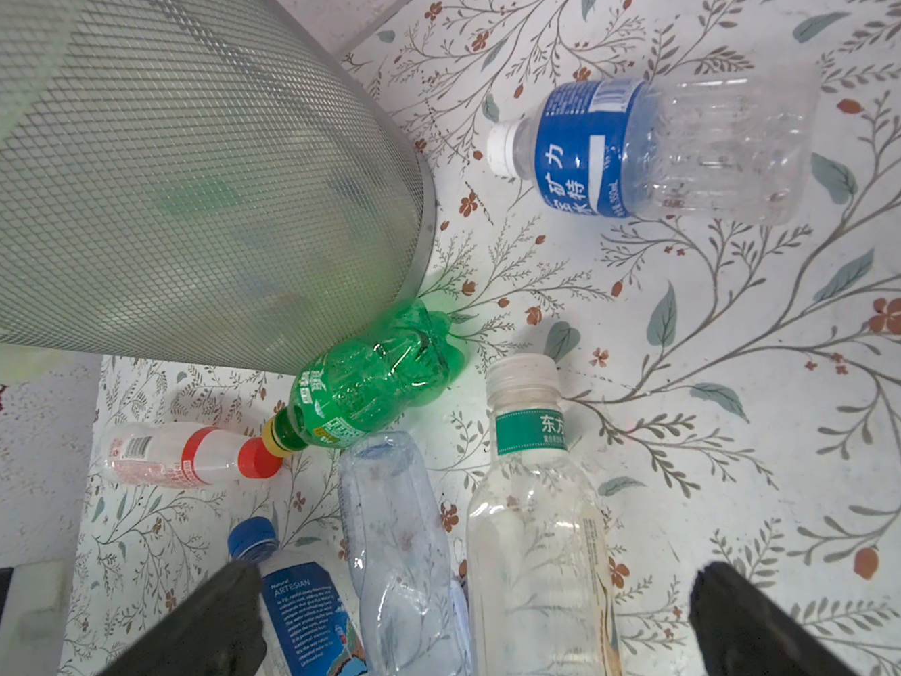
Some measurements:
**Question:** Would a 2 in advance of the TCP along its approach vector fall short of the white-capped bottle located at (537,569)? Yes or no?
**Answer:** yes

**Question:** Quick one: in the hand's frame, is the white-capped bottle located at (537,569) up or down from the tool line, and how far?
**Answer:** down by 3.4 in

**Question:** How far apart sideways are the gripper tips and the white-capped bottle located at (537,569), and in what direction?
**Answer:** right by 0.9 in

